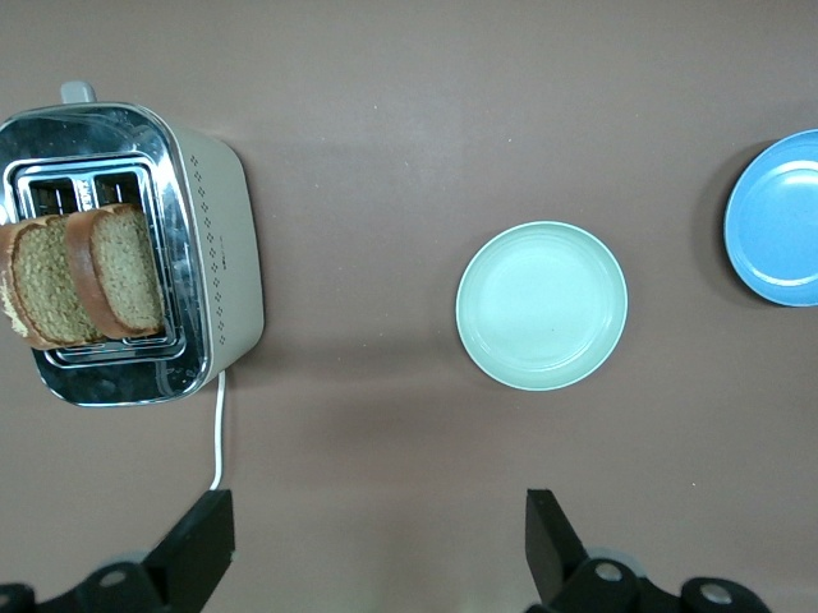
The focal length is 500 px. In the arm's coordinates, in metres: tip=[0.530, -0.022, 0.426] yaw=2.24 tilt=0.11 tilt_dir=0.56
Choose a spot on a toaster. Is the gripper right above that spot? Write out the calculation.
Toaster: at (81, 153)
Going straight down, the gripper lands at: (408, 292)
Offset right in the image: about -0.251 m
Offset up in the image: about 0.144 m
Image right, in the arm's axes = (cos(yaw), sin(yaw)) = (cos(2.24), sin(2.24)) = (-0.620, 0.784)
Image up, in the arm's axes = (-sin(yaw), cos(yaw)) = (-0.784, -0.620)
Move = offset right * image right + offset up * image up = -0.251 * (-0.620, 0.784) + 0.144 * (-0.784, -0.620) = (0.043, -0.286) m
Target = tip + move = (0.530, -0.022) + (0.043, -0.286) = (0.573, -0.308) m
Distance to move = sqrt(0.043^2 + (-0.286)^2) = 0.289 m
Lined up (within 0.02 m)? 0.289 >= 0.02, so no
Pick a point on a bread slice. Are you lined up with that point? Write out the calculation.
Bread slice: at (111, 267)
Going straight down, the gripper lands at: (408, 292)
Offset right in the image: about -0.221 m
Offset up in the image: about 0.056 m
Image right, in the arm's axes = (cos(yaw), sin(yaw)) = (cos(2.24), sin(2.24)) = (-0.620, 0.784)
Image up, in the arm's axes = (-sin(yaw), cos(yaw)) = (-0.784, -0.620)
Move = offset right * image right + offset up * image up = -0.221 * (-0.620, 0.784) + 0.056 * (-0.784, -0.620) = (0.093, -0.208) m
Target = tip + move = (0.530, -0.022) + (0.093, -0.208) = (0.623, -0.230) m
Distance to move = sqrt(0.093^2 + (-0.208)^2) = 0.228 m
Lined up (within 0.02 m)? 0.228 >= 0.02, so no
